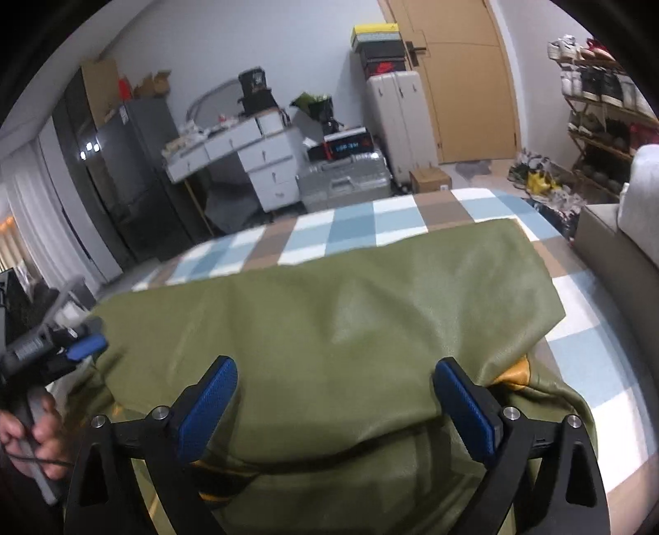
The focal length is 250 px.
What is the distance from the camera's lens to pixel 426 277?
0.455 ft

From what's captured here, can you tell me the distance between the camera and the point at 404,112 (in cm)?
104.5

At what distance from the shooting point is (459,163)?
62.26 inches

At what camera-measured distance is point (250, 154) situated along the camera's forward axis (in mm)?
1327

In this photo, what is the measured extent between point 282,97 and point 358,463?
78.45 inches

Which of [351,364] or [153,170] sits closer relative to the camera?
[351,364]

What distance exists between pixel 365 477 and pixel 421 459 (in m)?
0.029

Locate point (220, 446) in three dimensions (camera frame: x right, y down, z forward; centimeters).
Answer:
(-5.8, 8.1, 9.8)

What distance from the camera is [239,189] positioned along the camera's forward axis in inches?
66.98

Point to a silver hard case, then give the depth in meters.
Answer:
[346, 181], 1.171 meters

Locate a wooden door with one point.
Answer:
(465, 82)

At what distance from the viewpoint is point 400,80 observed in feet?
3.026

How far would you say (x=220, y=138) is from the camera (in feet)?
4.137

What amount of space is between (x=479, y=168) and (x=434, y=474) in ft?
6.203

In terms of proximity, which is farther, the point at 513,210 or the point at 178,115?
the point at 178,115

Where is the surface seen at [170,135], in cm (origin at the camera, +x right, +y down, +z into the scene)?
(-140.0, -125.8, 151.1)

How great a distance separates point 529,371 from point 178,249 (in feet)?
7.527

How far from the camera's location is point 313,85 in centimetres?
135.5

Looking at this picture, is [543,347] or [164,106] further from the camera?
[164,106]
